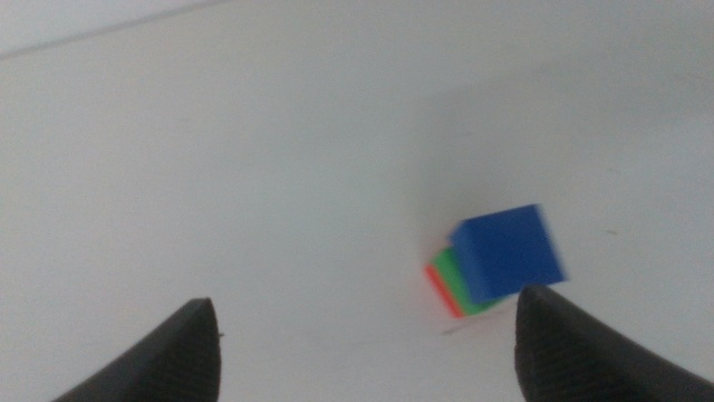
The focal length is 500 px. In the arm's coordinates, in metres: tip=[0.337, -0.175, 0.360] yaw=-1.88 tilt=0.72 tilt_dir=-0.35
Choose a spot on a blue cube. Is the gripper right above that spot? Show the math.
Blue cube: at (508, 251)
Where the gripper would land: (359, 365)
Gap right in the image: about 0.095 m
Gap up in the image: about 0.062 m
Image right, in the arm's axes = (cos(yaw), sin(yaw)) = (cos(-1.88), sin(-1.88)) = (-0.304, -0.953)
Image up, in the arm's axes = (-sin(yaw), cos(yaw)) = (0.953, -0.304)
Move = gap right * image right + gap up * image up = 0.095 * (-0.304, -0.953) + 0.062 * (0.953, -0.304) = (0.030, -0.109) m
Target = tip + move = (0.337, -0.175) + (0.030, -0.109) = (0.367, -0.284) m
Distance to move = sqrt(0.030^2 + (-0.109)^2) = 0.113 m
Lined up (within 0.02 m)? 0.113 >= 0.02, so no
